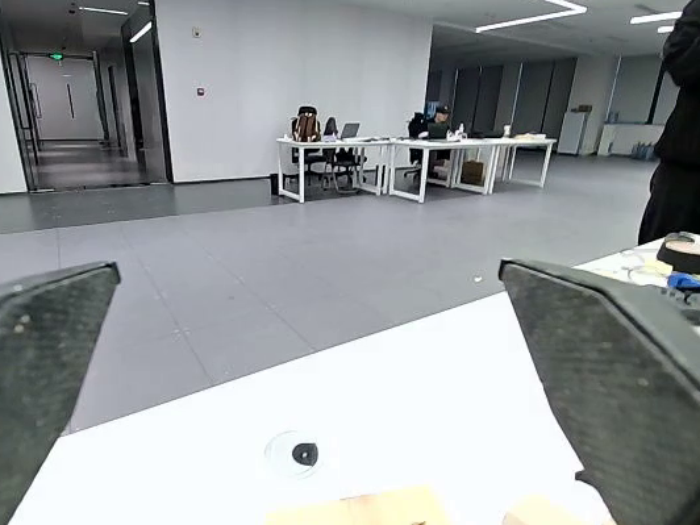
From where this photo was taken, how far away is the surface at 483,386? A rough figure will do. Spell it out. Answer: Fifty centimetres.
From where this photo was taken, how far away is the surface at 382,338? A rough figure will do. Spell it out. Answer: Fifty-nine centimetres.
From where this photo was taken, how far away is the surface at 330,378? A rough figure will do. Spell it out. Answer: Forty-nine centimetres.
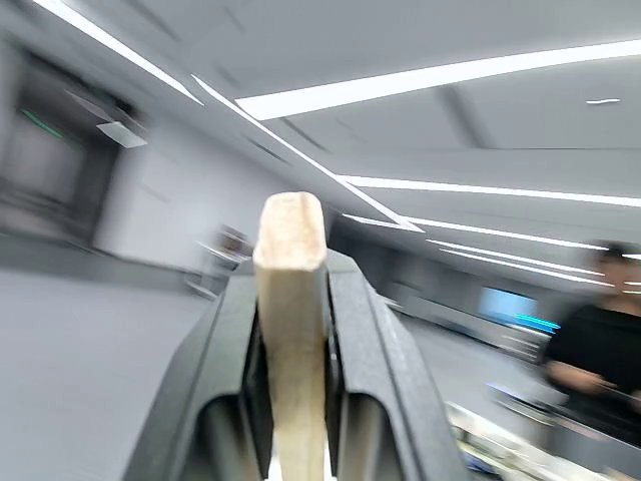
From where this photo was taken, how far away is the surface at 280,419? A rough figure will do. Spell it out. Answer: Eight centimetres.
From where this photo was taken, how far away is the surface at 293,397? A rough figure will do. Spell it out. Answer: Seven centimetres.
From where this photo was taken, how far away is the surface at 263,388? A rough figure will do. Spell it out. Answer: Seven centimetres.
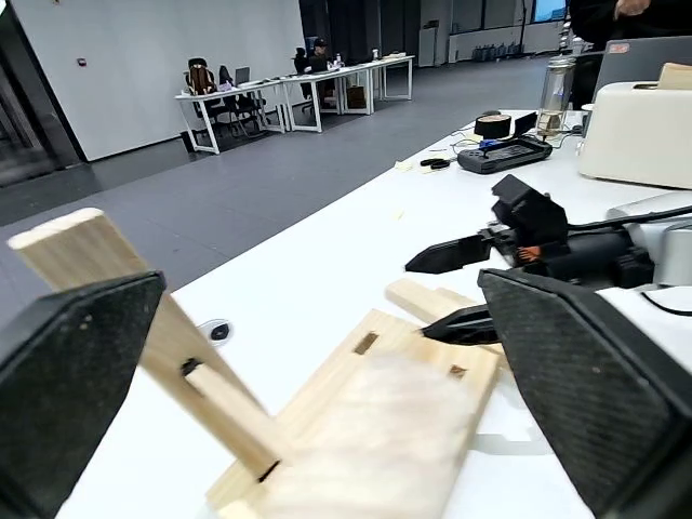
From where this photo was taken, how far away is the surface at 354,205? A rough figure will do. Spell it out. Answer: Seventy-seven centimetres.
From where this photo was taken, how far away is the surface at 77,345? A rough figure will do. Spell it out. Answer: Six centimetres.
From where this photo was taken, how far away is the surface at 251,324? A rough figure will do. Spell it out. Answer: Forty-five centimetres.
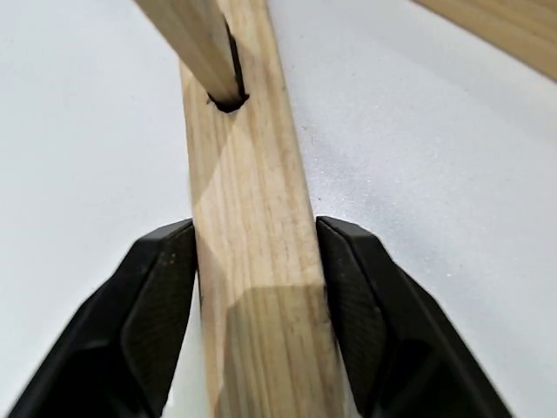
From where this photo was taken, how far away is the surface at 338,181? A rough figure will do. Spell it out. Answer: Eleven centimetres.
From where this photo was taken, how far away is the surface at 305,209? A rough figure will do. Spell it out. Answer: Eight centimetres.
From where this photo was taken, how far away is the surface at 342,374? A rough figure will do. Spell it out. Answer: Seven centimetres.
